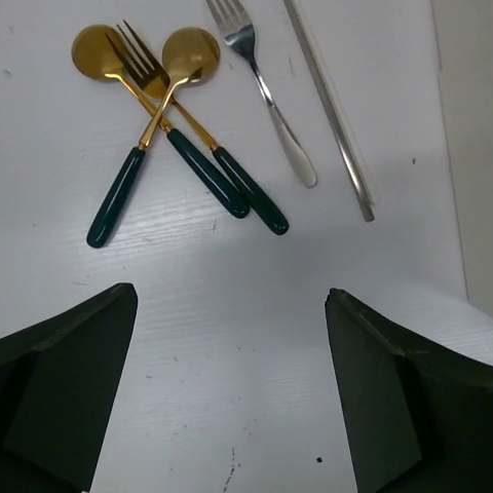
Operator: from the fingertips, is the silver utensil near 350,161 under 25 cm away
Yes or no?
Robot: Yes
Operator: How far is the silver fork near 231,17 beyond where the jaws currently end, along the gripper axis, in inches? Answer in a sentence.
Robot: Projected onto the approach axis, the distance from the fingertips to the silver fork near 231,17 comes to 9 in.
